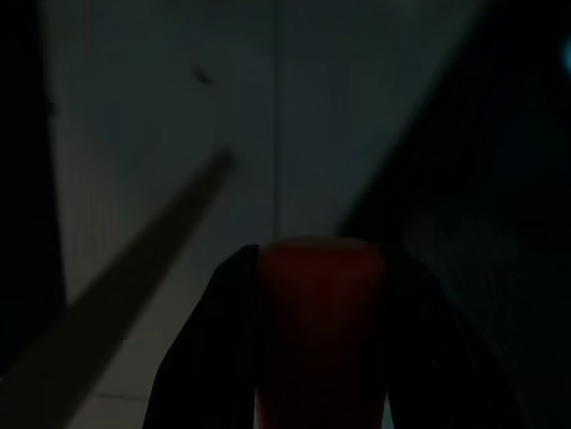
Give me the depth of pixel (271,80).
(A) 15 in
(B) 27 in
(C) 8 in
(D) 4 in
(B) 27 in
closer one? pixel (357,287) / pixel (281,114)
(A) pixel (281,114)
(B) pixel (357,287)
(B) pixel (357,287)
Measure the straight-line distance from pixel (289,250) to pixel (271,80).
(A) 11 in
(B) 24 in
(B) 24 in
